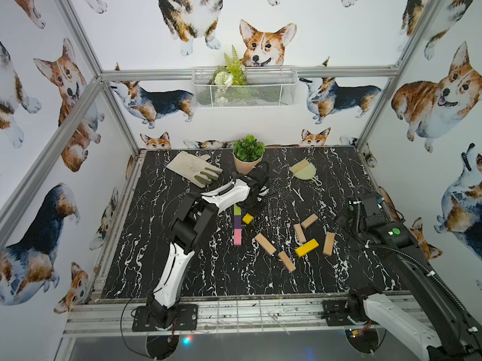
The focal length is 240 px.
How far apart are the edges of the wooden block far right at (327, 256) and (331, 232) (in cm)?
9.3
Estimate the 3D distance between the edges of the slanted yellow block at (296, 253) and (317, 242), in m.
0.092
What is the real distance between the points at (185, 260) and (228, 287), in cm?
30.2
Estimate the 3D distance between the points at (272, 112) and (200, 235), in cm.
74.6
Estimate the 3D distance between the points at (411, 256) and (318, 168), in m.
0.708
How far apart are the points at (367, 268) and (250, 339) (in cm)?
47.4
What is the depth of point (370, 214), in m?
0.576
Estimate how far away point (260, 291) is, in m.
0.805
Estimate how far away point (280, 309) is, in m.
0.773
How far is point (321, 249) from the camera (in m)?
0.895
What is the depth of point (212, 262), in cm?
86.8
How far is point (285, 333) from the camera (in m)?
0.730
